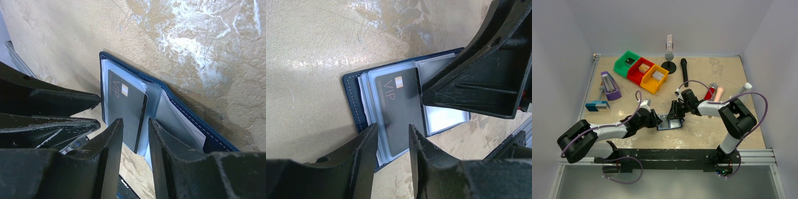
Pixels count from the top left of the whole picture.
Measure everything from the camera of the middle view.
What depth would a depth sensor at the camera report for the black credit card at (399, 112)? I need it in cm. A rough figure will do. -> 17 centimeters.
